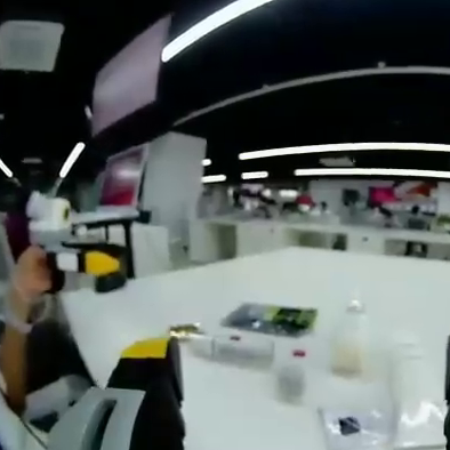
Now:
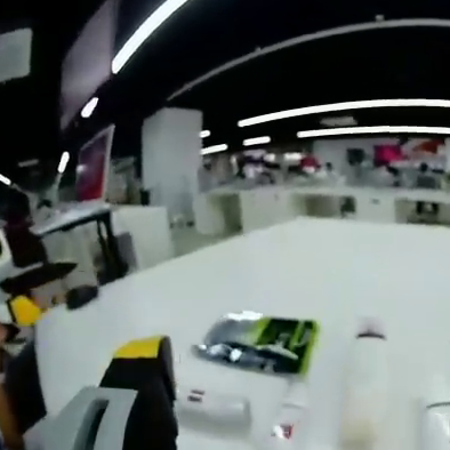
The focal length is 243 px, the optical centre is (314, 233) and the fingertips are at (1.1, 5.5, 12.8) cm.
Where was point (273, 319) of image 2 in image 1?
[283, 308]
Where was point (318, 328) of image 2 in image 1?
[318, 314]
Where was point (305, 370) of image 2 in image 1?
[309, 335]
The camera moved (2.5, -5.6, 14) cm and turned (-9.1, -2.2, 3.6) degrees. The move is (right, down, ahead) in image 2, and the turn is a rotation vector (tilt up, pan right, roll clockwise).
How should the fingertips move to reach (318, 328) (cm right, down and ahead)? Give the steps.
In image 1: (318, 314)
Lens distortion: small
Corrected for the turn = (318, 314) rotated by (9.1, 2.2, -3.6) degrees = (331, 272)
Parallax in y = 272 − 328 = -56 px
Pixels from centre = 272 − 233 = 39 px
Depth = (focal length × move down − pixels from centre × move ahead) ÷ parallax = (243 × (-5.6) − 39 × 14) ÷ (-56) = (-1360.8 − 546) ÷ (-56) = -1906.8 ÷ (-56) = 34.0 cm
Right of the camera ≈ 0.5 cm
Down from the camera ≈ 14.0 cm
Offset = (right, down, depth) − fingertips = (0.5, 14.0, 34.0) − (1.1, 5.5, 12.8) = (-0.6, 8.5, 21.2) cm
Between the fingers? no
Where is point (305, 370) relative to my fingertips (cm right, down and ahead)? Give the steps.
In image 1: (309, 335)
Lens distortion: too large to triangulate
Depth by eye ≈ 24.8 cm
Right of the camera ≈ -1.0 cm
Down from the camera ≈ 15.7 cm
Offset = (right, down, depth) − fingertips = (-1.0, 15.7, 24.8) − (1.1, 5.5, 12.8) = (-2.1, 10.2, 12.0) cm
Between the fingers? no
